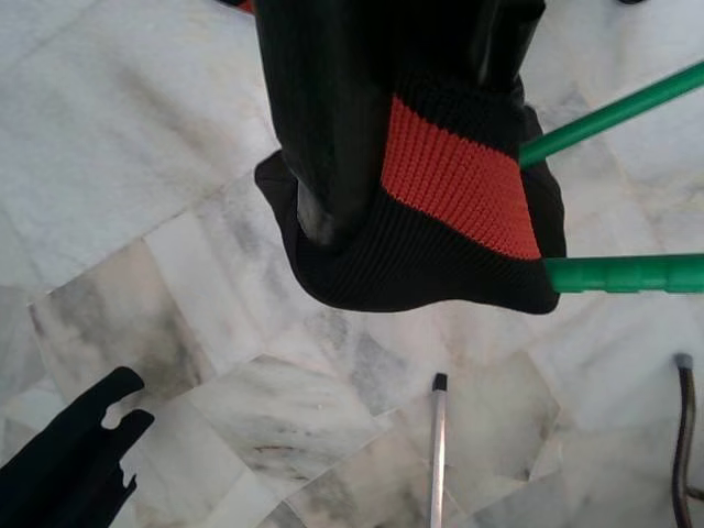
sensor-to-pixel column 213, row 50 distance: 68.0 centimeters
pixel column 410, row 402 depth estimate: 88.6 centimeters
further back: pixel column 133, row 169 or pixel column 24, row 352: pixel column 24, row 352
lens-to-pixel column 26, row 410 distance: 95.2 centimeters
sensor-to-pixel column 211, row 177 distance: 74.7 centimeters
